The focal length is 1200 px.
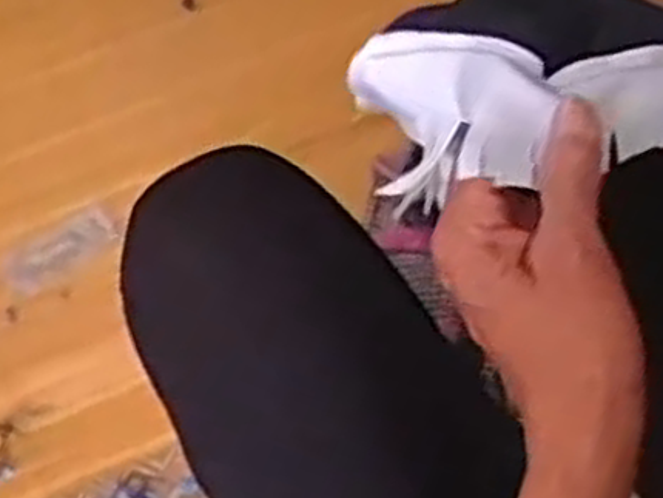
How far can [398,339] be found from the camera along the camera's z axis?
1.895 feet

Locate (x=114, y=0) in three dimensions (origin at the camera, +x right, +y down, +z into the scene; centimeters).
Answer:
(-18.6, -21.3, 103.8)

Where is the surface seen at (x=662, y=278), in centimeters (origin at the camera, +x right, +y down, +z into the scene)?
(20.4, 1.8, 73.1)

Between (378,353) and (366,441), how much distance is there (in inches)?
1.84

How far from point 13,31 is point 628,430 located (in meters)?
0.768

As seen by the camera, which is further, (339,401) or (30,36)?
(30,36)

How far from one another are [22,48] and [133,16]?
0.316 ft

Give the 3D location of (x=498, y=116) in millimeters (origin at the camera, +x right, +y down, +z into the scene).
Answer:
(60, -48, 428)

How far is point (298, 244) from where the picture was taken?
56.2cm

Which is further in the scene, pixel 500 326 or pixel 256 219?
pixel 256 219

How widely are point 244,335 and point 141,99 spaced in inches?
17.62

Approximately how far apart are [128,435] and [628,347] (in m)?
0.554

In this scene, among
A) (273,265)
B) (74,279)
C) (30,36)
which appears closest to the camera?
(273,265)

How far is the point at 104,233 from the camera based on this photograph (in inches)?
36.90

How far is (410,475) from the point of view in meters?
0.598

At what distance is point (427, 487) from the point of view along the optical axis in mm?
600

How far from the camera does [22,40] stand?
3.363ft

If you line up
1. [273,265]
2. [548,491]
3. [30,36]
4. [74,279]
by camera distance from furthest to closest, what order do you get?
[30,36] > [74,279] > [273,265] > [548,491]

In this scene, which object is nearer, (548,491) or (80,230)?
(548,491)

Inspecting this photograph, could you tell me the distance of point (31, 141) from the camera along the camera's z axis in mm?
978

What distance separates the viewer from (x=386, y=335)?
22.70 inches

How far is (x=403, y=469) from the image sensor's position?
0.598m

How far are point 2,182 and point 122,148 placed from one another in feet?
0.320
